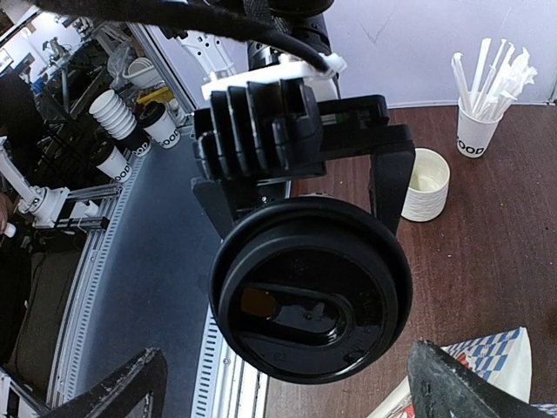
How far must the fingertips go to be at the lidless white cup located at (x=428, y=191)?
(A) 87.2 cm (B) 43.4 cm

(B) 43.4 cm

